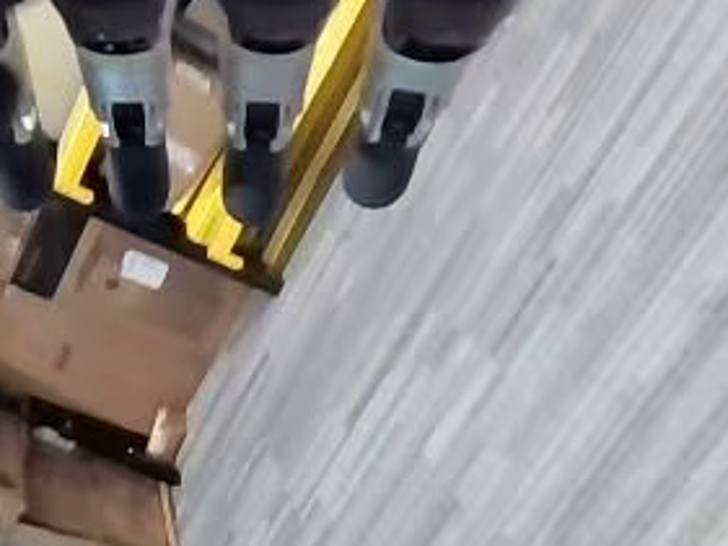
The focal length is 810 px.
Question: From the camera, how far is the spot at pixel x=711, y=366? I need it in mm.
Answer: 890 mm

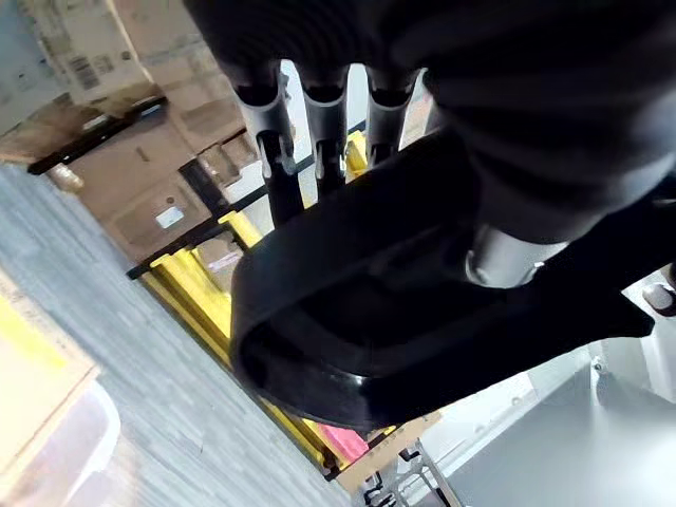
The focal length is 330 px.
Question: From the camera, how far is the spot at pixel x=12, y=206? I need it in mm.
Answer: 1023 mm

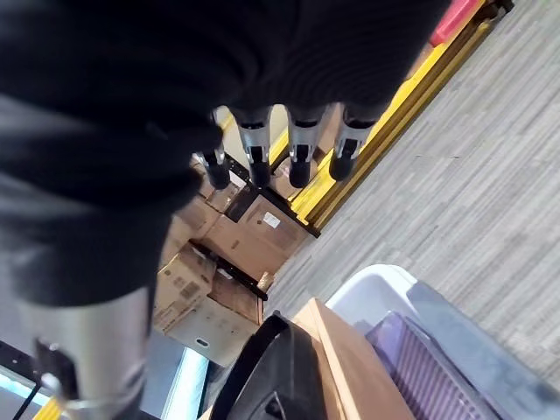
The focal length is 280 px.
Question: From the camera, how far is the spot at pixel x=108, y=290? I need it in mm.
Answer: 80 mm

